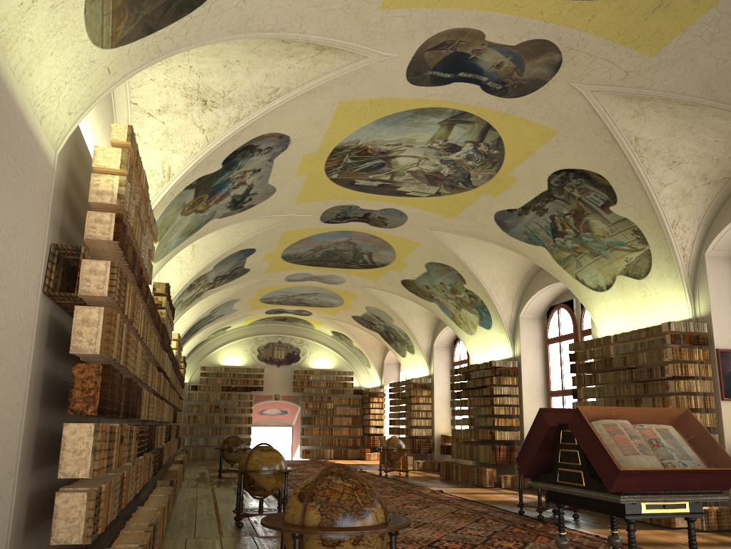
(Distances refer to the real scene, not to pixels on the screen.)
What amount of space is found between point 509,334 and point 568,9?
42.3 feet

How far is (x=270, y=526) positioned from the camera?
16.5 feet

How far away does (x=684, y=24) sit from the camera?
8730 millimetres

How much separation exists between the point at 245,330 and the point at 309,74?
27276 millimetres

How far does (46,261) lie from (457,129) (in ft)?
28.0

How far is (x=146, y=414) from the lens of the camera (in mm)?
10715

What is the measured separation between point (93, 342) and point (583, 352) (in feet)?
39.3

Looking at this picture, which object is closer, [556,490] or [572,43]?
[556,490]

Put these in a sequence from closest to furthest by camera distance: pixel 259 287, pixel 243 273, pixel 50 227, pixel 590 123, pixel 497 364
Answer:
pixel 50 227
pixel 590 123
pixel 497 364
pixel 243 273
pixel 259 287

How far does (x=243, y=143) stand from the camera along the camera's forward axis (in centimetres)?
1092

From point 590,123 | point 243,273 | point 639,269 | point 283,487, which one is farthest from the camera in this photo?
point 243,273

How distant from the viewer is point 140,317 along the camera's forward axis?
871 centimetres

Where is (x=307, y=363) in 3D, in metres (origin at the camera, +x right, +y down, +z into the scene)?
(-3.33, 4.36, 36.21)

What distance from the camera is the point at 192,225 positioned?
1331cm

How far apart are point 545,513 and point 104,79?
1189cm

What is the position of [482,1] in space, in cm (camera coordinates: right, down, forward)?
(161, -391, 869)

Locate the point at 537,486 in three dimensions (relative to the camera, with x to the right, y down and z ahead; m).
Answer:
(1.83, 2.12, 6.74)

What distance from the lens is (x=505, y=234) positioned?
16547 millimetres

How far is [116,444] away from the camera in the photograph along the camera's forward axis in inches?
275

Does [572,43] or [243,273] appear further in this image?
[243,273]

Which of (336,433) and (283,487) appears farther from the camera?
(336,433)

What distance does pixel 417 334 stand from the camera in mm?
27533

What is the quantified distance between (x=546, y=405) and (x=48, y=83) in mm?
17749
